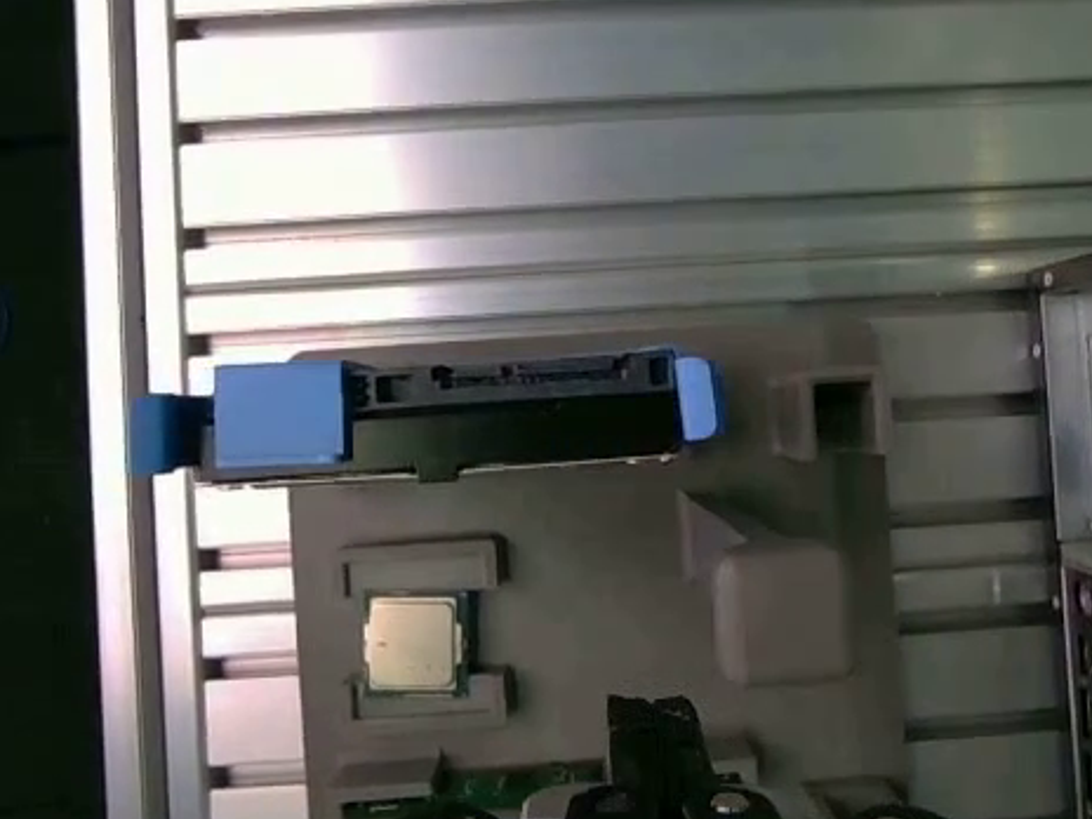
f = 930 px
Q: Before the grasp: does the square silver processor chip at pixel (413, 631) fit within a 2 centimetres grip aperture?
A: nope
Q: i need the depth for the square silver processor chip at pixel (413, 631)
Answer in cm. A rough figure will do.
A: I'd estimate 32 centimetres.
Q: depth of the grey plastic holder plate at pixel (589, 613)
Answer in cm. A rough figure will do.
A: Its depth is about 33 centimetres.
